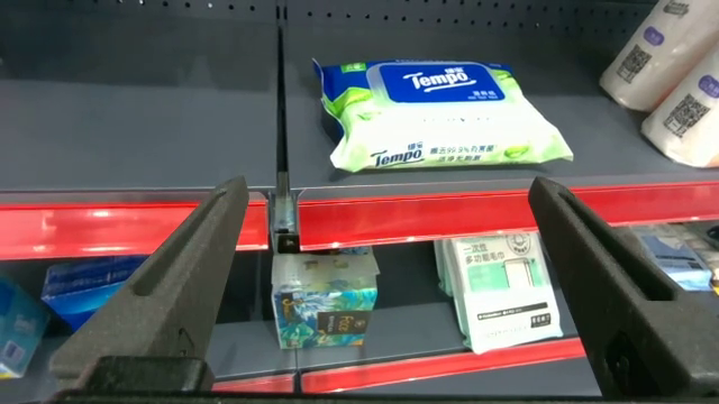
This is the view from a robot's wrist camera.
What's the depth to point (184,274)? I need it in mm. Just the number. 85
Is the distance from the camera to point (292,104) smaller than the distance from the camera to point (253,223)? (yes/no) No.
What depth does the camera see point (648,70) at? I need it in mm. Just the number. 385
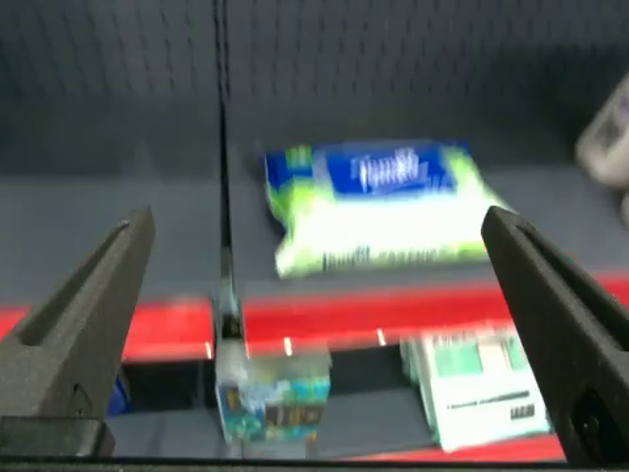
What's the depth to point (76,230)? I need it in mm. Just the number. 340
Is the distance from the camera to point (277,293) smaller than the distance from the camera to point (553,178)? (yes/no) Yes.
What depth does the camera see point (579,358) at? I need it in mm. Just the number. 87
